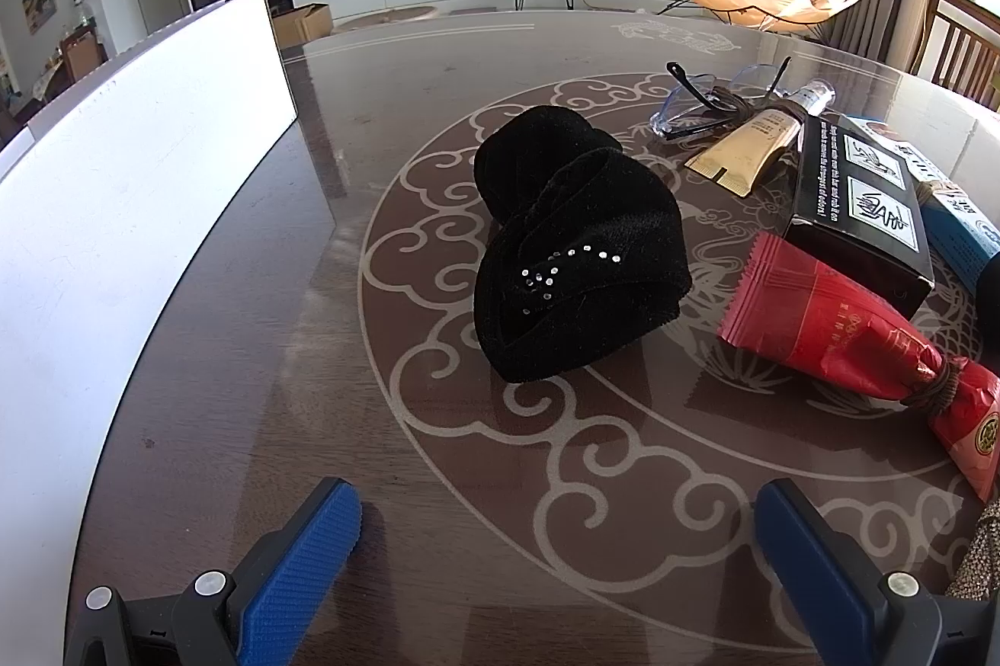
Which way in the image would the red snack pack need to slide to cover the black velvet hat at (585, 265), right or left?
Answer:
left
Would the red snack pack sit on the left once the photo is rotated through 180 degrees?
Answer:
yes
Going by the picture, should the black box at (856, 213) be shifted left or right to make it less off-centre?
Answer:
left
